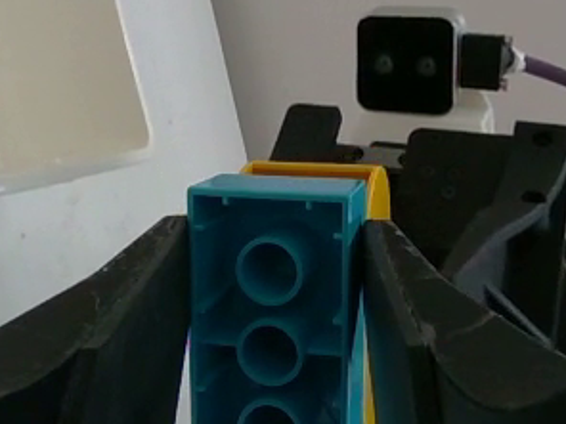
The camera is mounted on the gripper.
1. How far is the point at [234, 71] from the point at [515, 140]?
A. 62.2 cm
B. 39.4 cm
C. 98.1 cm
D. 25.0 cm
A.
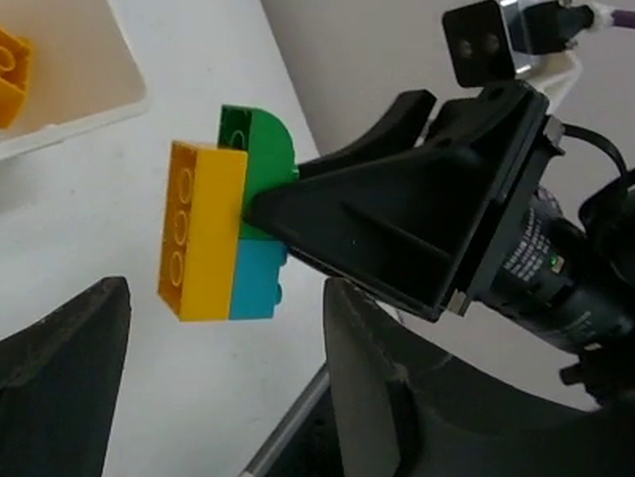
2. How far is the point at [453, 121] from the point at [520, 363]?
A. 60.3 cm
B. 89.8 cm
A.
